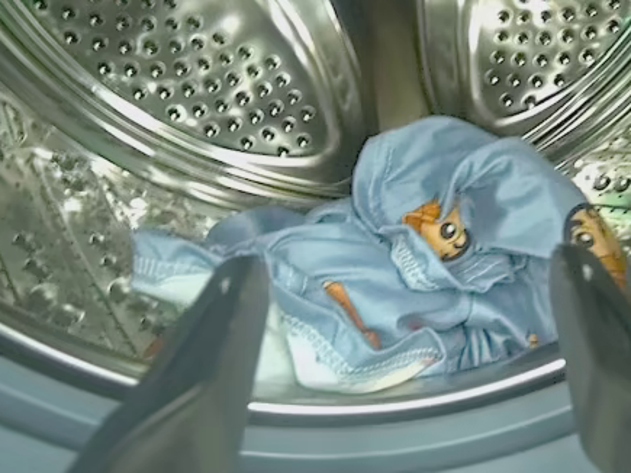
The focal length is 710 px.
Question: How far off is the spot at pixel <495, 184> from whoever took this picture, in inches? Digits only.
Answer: 10.8

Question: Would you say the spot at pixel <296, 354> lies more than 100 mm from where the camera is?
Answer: Yes

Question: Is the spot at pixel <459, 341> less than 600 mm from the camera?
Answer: Yes

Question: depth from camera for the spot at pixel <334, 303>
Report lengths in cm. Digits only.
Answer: 26.8

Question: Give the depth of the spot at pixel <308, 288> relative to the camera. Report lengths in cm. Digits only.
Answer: 27.1

